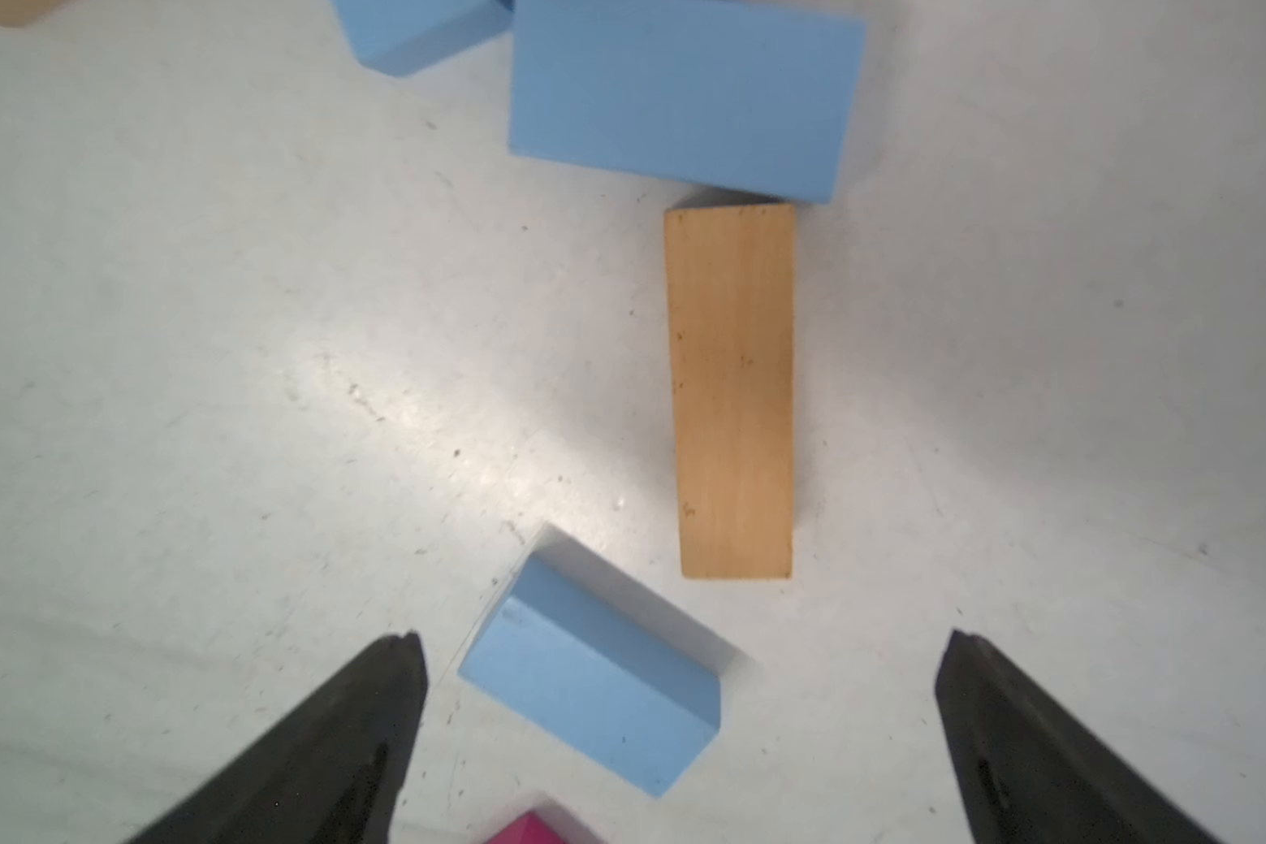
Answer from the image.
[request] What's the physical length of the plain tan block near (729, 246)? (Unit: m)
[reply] 0.072m.
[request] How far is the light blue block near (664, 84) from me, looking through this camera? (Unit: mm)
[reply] 94mm.
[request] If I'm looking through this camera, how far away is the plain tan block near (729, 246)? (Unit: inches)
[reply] 3.9in.
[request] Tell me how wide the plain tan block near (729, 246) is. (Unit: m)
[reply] 0.023m.
